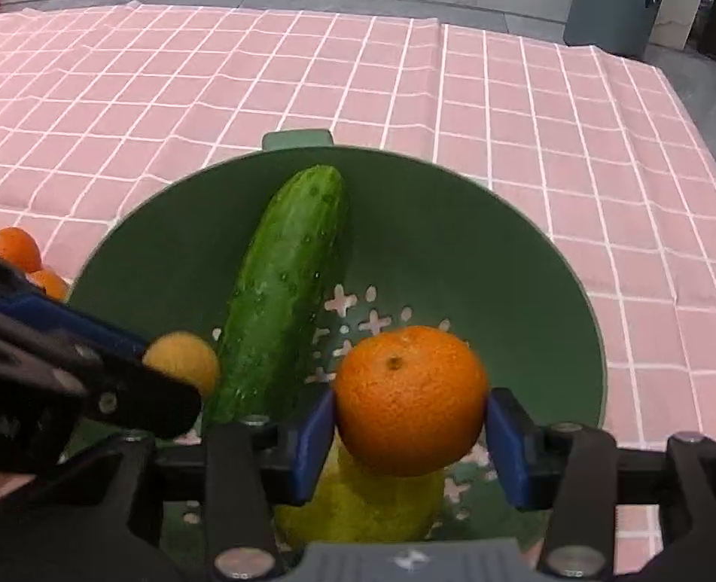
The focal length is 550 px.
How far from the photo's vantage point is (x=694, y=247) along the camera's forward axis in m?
0.346

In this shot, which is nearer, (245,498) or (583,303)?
(245,498)

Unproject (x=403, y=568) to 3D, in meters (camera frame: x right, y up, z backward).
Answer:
(0.004, -0.030, -0.055)

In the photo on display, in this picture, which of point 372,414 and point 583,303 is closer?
point 372,414

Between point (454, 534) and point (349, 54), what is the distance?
0.421 metres

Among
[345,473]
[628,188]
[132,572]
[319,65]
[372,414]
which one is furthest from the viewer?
[319,65]

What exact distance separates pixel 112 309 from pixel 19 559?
7.04 inches

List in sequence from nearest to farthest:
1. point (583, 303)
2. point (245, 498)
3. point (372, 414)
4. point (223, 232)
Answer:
1. point (245, 498)
2. point (372, 414)
3. point (583, 303)
4. point (223, 232)

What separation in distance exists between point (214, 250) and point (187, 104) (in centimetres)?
21.9

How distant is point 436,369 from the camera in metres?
0.139

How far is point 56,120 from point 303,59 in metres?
0.227

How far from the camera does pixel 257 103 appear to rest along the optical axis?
42.7 cm

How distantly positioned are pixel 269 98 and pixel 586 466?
0.410 m

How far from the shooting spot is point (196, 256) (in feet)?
0.847

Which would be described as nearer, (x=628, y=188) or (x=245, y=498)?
(x=245, y=498)

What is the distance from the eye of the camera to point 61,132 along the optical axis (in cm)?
40.1

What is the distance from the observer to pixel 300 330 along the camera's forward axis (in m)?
0.226

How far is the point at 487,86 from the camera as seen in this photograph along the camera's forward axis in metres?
0.460

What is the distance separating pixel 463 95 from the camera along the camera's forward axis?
448mm

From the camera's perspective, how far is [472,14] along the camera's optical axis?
1.576m

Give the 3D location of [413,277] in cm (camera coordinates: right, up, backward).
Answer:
(2.8, 0.7, -28.6)

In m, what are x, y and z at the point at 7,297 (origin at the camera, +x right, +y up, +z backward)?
(-0.105, -0.003, -0.145)

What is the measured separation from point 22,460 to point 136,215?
6.21 inches
